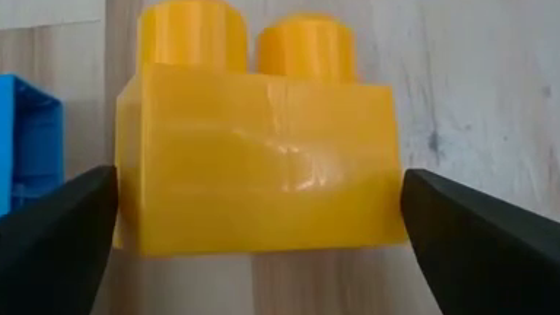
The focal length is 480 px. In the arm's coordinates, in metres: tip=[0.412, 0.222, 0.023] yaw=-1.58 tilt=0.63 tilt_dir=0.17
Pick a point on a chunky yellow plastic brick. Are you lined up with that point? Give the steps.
Chunky yellow plastic brick: at (254, 158)
Where the gripper would land if it went straight down: (264, 185)
Offset right in the image ≈ -0.002 m
Offset up in the image ≈ 0.006 m
Image right, in the arm's axes = (cos(yaw), sin(yaw)) = (cos(-1.58), sin(-1.58)) = (-0.009, -1.000)
Image up, in the arm's axes = (-sin(yaw), cos(yaw)) = (1.000, -0.009)
Move = offset right × image right + offset up × image up = -0.002 × (-0.009, -1.000) + 0.006 × (1.000, -0.009) = (0.006, 0.002) m
Target = tip + move = (0.412, 0.222) + (0.006, 0.002) = (0.418, 0.224) m
Distance to move = √(0.006² + 0.002²) = 0.006 m
Lined up (within 0.02 m)? 0.006 < 0.02, so yes
